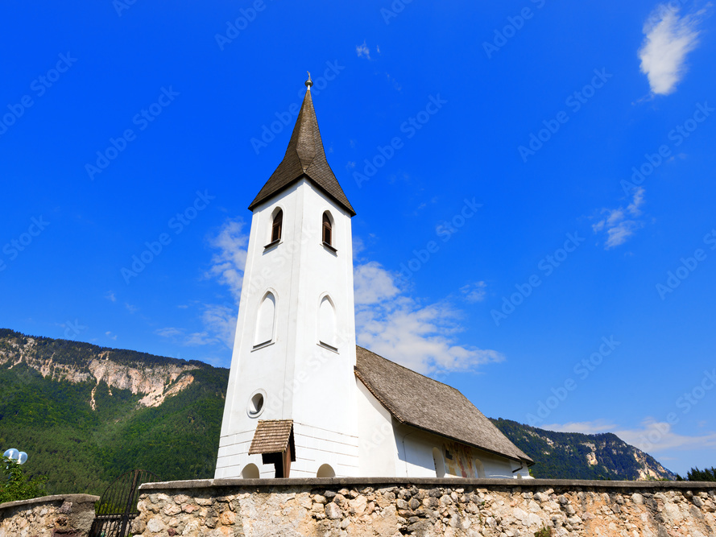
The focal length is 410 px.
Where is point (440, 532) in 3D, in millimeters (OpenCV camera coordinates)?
(1169, 3790, 5972)

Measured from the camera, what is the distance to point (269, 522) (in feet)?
17.7

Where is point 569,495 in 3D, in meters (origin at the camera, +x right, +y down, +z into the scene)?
(3.52, 3.79, 7.03)

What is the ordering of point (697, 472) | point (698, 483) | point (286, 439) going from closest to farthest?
point (698, 483)
point (286, 439)
point (697, 472)

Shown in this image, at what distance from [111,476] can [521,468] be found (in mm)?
47801

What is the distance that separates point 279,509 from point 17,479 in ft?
77.9

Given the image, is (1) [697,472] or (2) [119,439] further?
(2) [119,439]

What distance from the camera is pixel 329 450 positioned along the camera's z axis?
14211mm

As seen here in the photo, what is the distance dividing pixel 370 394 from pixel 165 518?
1116cm

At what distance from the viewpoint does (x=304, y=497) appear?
5589 mm

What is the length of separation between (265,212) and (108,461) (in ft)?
167

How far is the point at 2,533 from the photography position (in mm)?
7001

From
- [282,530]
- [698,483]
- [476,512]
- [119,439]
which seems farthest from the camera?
[119,439]

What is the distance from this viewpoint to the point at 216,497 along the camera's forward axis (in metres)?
5.56

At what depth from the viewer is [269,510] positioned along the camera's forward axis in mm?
5432

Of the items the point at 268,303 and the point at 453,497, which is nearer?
the point at 453,497

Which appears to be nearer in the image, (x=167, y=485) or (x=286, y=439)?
(x=167, y=485)

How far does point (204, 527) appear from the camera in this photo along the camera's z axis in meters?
5.44

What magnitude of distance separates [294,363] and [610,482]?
9695 mm

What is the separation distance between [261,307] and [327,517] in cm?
1219

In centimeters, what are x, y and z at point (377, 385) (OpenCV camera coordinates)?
(76, 474, 1680)

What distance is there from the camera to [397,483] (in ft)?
19.8

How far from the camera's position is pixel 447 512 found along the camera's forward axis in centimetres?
614
